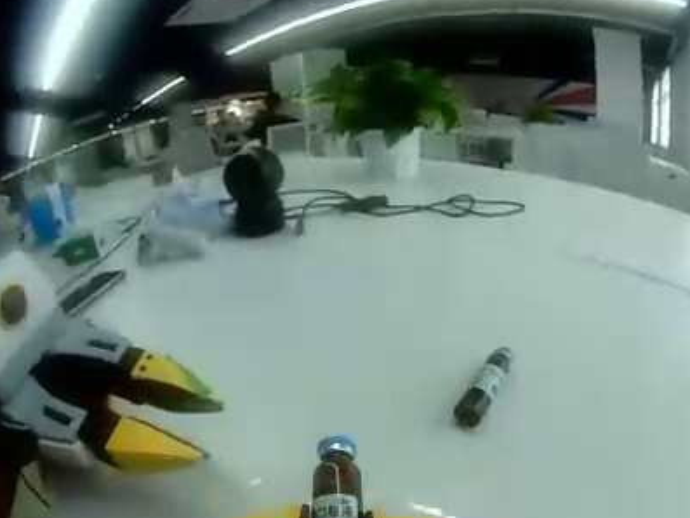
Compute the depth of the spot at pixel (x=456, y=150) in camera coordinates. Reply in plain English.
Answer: From the viewpoint of this photo, the spot at pixel (x=456, y=150) is 348.9 cm away.
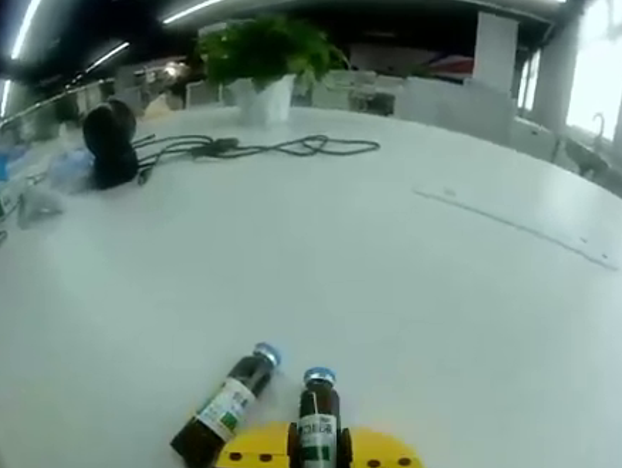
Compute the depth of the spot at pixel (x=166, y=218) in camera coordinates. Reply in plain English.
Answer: From the viewpoint of this photo, the spot at pixel (x=166, y=218) is 29.4 cm away.
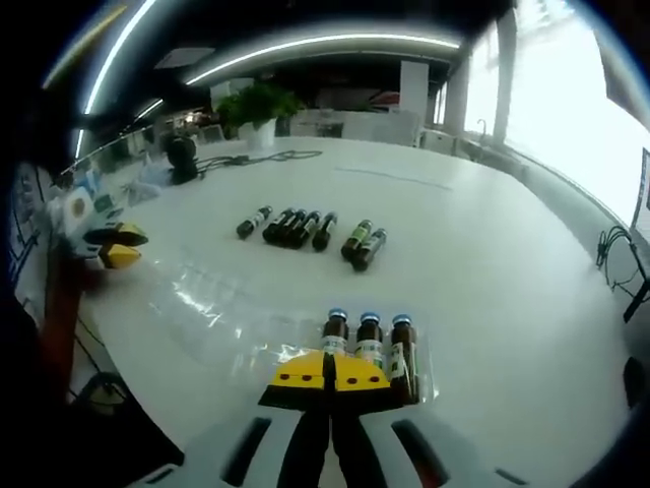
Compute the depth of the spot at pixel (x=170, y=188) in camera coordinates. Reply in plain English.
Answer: From the viewpoint of this photo, the spot at pixel (x=170, y=188) is 48.1 cm away.
